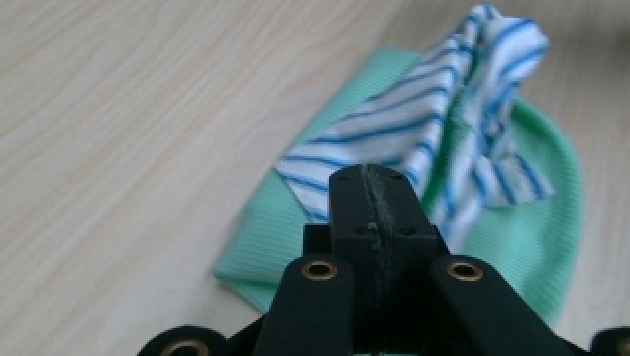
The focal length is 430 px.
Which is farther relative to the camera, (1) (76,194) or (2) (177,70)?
(2) (177,70)

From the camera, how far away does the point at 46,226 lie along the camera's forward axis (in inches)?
7.82

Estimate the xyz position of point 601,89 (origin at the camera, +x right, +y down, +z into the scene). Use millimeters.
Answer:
(185, -57, 270)

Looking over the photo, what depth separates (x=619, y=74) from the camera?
0.280m

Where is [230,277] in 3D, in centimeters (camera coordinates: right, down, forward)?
(-3.6, 4.3, 18.5)

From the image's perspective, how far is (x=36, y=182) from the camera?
0.211 meters

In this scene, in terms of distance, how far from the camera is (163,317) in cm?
17.9

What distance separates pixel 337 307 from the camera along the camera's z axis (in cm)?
5.9

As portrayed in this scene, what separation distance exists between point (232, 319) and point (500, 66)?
0.150m

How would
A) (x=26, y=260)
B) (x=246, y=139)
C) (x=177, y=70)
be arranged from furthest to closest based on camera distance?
1. (x=177, y=70)
2. (x=246, y=139)
3. (x=26, y=260)

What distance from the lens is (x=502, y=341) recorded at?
51 mm

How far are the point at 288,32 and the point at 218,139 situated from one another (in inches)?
3.82

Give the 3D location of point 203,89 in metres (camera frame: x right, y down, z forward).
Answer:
(-0.065, -0.051, 0.250)

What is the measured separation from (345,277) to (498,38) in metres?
0.145

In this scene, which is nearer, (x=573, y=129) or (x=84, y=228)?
(x=84, y=228)

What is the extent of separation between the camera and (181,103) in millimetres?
243

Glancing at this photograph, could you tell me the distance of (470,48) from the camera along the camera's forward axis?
0.175 meters

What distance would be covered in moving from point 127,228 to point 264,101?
0.100 metres

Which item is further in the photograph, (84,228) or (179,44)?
(179,44)

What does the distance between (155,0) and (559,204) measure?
11.06 inches

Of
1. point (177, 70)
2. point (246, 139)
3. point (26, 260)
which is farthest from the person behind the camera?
point (177, 70)

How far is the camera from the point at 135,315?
0.179m

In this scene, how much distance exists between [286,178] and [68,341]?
0.109 metres
